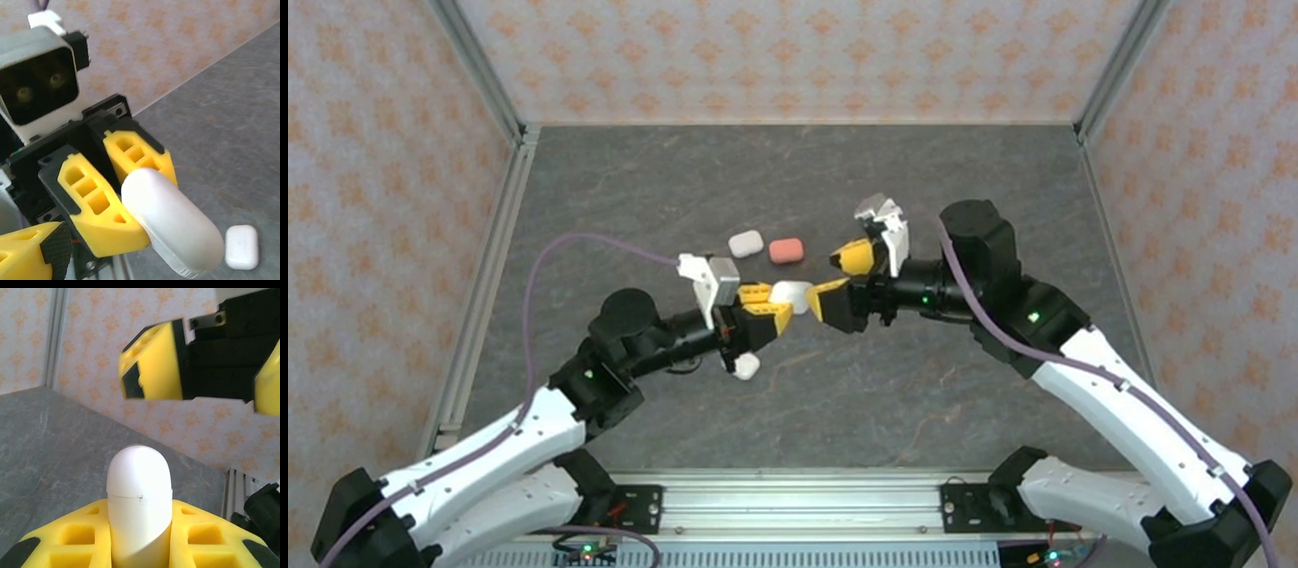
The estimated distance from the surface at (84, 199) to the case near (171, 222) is 4.9 cm.
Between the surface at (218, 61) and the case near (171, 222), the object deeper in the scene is the surface at (218, 61).
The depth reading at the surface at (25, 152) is 17.5 cm.
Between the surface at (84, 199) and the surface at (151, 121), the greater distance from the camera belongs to the surface at (151, 121).
